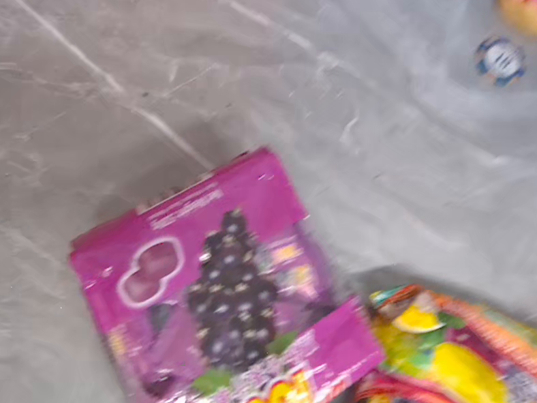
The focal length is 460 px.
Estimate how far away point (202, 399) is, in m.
0.237
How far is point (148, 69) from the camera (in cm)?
36.3
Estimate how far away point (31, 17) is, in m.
0.371
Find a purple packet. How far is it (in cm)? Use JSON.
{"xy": [234, 340], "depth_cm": 24.5}
